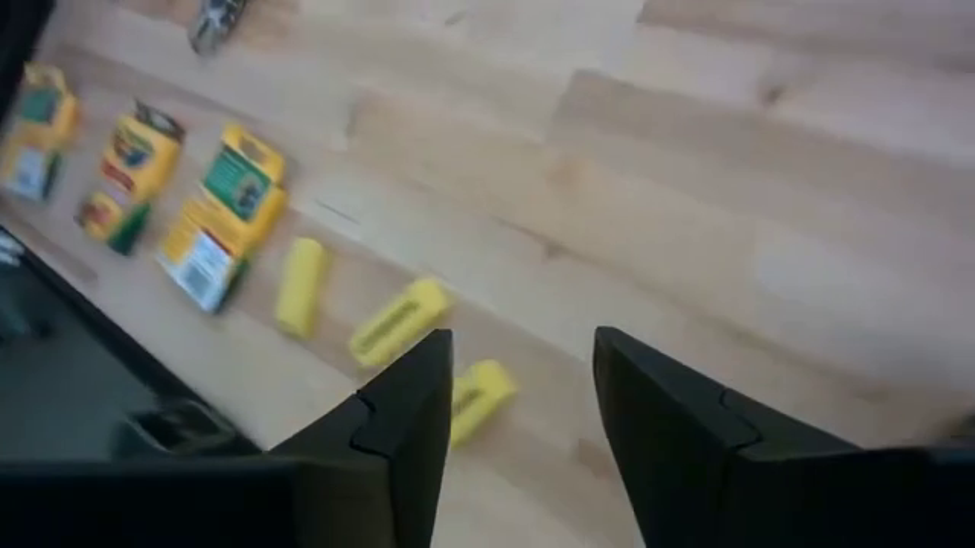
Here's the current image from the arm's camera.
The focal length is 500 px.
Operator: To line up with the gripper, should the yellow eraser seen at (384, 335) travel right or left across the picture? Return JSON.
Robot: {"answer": "right"}
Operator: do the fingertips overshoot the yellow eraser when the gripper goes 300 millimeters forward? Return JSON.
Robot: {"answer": true}
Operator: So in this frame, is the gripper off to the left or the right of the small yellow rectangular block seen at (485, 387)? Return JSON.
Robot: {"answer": "right"}
